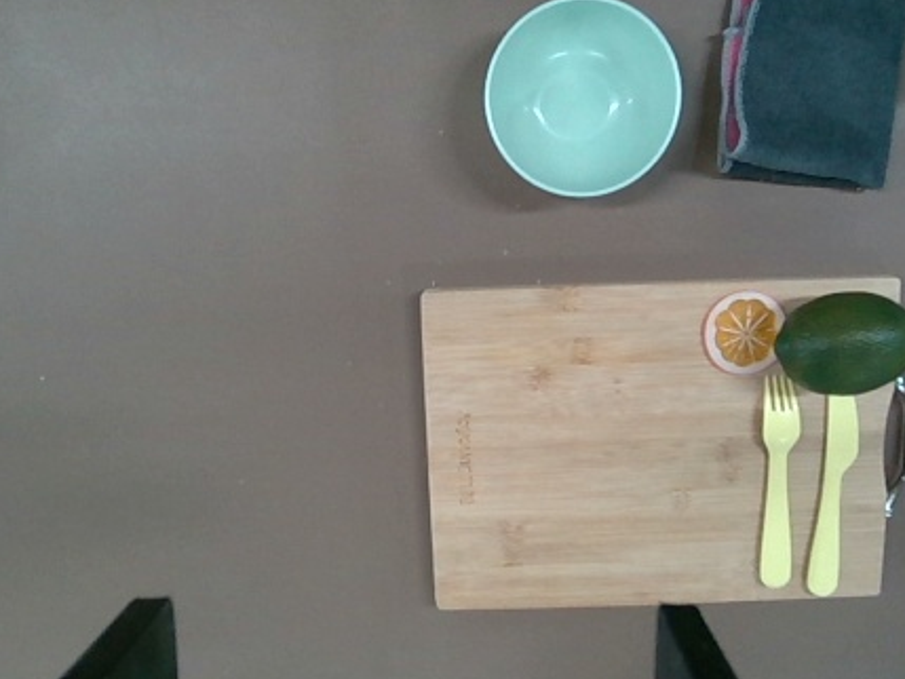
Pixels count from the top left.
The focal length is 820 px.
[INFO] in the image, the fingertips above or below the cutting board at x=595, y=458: below
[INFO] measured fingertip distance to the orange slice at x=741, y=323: 44.2 centimetres
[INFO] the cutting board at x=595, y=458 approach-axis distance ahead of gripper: 41.1 centimetres
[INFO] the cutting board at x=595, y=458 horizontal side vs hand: right
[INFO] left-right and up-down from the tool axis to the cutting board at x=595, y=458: right by 9.9 centimetres; down by 8.3 centimetres
